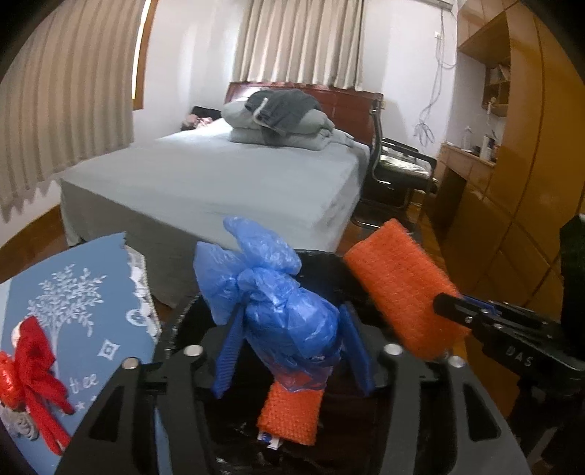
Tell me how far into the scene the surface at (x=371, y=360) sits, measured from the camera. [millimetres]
70 millimetres.
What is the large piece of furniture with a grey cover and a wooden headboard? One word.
Bed
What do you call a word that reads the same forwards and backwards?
It is called a palindrome.
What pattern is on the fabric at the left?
Blue panels and a floral print
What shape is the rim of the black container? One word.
Round
